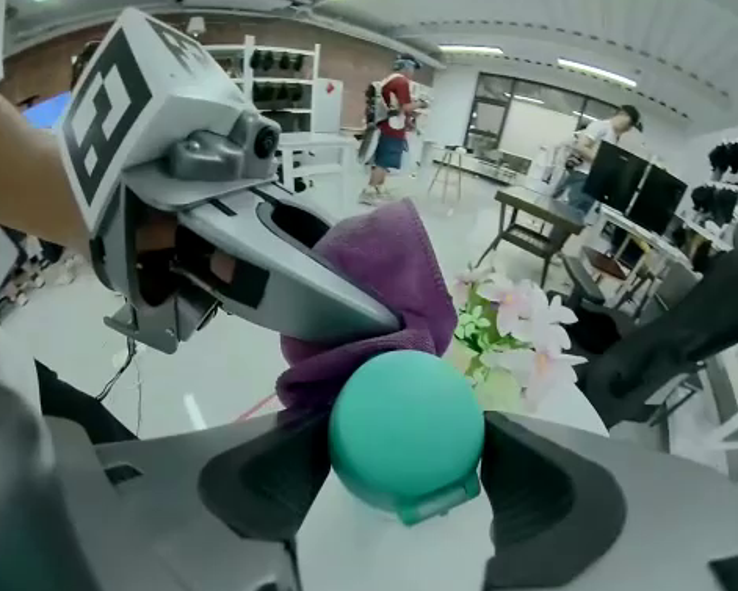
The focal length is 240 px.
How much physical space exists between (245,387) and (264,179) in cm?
113.9

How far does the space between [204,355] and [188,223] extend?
4.412ft

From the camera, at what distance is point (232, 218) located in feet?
0.286

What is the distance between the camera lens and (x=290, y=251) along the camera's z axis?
0.094 meters

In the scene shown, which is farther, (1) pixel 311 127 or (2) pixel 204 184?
(1) pixel 311 127

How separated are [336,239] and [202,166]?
6.8cm

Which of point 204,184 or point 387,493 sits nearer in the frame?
point 387,493

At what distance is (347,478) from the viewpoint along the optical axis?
7.1 cm

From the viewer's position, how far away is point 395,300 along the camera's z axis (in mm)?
115

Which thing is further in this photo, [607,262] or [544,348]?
[607,262]

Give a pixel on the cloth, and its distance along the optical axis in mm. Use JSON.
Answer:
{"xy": [378, 271], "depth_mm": 116}

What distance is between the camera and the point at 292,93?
9.058ft

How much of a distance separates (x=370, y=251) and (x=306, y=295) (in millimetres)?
42

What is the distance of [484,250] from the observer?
2101 mm

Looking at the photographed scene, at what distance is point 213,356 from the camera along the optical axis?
3.667 ft

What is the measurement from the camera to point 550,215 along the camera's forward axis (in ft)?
3.742

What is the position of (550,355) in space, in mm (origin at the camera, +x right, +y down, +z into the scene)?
(164, 56, 176)

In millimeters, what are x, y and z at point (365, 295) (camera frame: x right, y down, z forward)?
(-1, 0, 104)
